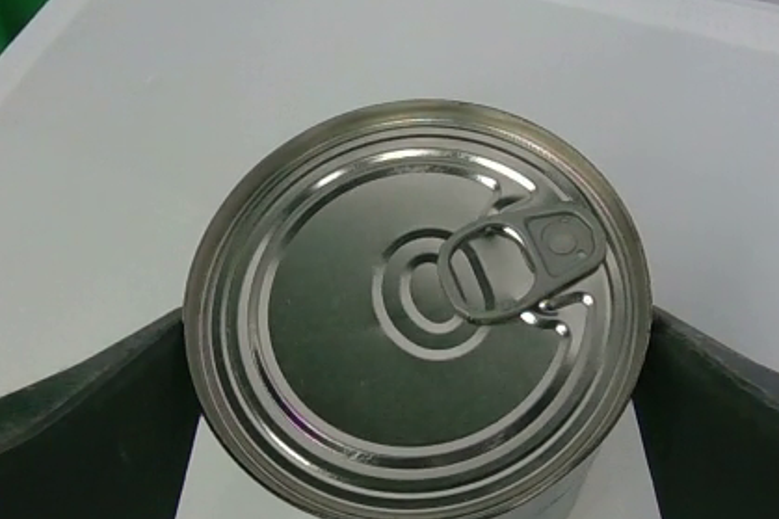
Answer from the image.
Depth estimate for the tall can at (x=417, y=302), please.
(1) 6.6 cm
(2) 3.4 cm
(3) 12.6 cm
3
